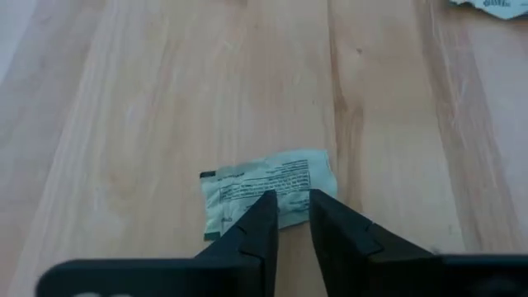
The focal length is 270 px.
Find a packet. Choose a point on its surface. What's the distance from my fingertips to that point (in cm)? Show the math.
Where the fingertips would meet: at (290, 198), depth ≈ 11.0 cm
Packet: at (266, 186), depth ≈ 11.2 cm
Forward = object depth − fingertip depth = 11.2 − 11.0 = 0.2 cm
Right of the fingertips ≈ -1.0 cm
Down from the fingertips ≈ -0.5 cm
Straight-line distance = √(forward² + right² + down²) = √(0.2² + (-1.0)² + (-0.5)²) = 1.1 cm
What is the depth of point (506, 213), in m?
0.11
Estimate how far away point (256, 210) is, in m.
0.09
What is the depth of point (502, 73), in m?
0.13
